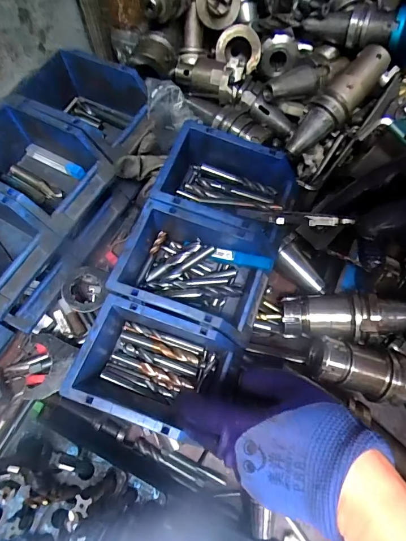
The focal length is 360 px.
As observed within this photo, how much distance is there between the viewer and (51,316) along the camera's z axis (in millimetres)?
449

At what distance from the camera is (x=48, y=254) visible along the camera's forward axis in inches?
15.21

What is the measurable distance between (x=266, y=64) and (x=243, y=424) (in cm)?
48.7

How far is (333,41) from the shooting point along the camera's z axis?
52.3cm

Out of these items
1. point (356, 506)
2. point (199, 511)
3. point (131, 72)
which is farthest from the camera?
point (131, 72)

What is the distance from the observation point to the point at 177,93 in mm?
434

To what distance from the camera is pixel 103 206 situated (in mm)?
455

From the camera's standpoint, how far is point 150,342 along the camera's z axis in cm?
40.0

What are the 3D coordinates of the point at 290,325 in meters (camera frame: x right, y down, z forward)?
(0.099, 0.062, 0.404)

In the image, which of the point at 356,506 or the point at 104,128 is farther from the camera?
the point at 104,128

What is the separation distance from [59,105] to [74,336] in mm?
312

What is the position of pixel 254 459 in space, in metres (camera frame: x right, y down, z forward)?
(0.035, 0.130, 0.243)

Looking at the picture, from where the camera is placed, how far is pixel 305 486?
0.755 feet

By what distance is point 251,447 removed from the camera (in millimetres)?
244

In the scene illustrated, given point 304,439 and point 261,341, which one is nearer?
point 304,439

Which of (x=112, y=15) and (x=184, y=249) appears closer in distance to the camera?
(x=184, y=249)

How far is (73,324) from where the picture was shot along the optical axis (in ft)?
1.45

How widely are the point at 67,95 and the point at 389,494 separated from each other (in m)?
0.56

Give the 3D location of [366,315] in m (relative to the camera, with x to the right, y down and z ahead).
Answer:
(0.180, 0.049, 0.391)

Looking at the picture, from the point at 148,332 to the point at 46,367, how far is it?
13.1 centimetres

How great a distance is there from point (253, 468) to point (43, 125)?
1.323 ft

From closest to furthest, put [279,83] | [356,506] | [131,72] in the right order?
[356,506] → [131,72] → [279,83]

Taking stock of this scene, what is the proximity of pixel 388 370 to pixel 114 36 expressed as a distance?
21.54 inches
